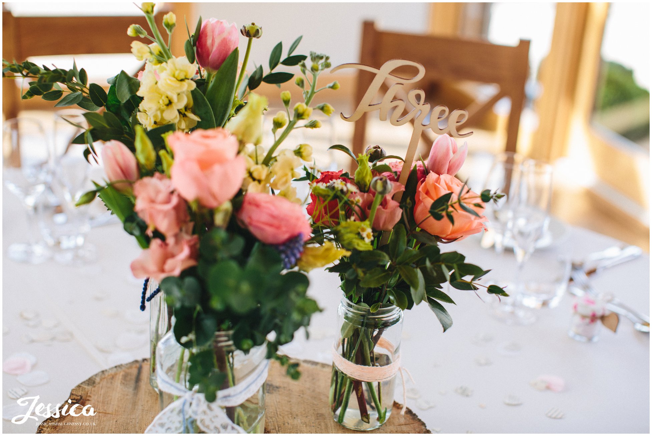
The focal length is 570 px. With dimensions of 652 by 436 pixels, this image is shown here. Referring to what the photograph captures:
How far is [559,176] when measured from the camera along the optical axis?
368cm

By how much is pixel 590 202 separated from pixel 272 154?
10.7 feet

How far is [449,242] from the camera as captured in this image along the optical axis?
609 millimetres

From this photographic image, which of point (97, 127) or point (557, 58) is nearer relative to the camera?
point (97, 127)

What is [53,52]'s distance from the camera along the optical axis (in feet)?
5.70

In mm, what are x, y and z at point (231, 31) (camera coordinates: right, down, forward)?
(-100, -197, 598)

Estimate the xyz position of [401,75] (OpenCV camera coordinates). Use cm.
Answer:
(48, -91, 363)

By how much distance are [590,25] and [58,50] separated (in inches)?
119

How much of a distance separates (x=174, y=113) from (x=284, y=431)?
1.41ft

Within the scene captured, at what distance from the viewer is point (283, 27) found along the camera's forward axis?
14.9ft

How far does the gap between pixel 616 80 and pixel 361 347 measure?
10.5 feet

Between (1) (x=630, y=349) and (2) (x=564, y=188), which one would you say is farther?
(2) (x=564, y=188)

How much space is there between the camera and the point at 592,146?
11.4ft

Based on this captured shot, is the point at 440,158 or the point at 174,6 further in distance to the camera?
the point at 174,6

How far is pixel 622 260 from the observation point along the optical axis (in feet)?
3.93

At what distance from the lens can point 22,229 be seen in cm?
119

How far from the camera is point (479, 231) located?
611 mm

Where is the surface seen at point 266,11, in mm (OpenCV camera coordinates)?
(-470, -1622, 4453)

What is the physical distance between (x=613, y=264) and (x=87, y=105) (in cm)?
105

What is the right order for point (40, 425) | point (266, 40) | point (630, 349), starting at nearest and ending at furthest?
point (40, 425), point (630, 349), point (266, 40)

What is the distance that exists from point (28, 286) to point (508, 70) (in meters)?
1.44

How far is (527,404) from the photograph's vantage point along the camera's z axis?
83 centimetres

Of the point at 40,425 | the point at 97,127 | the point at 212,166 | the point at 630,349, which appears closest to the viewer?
the point at 212,166
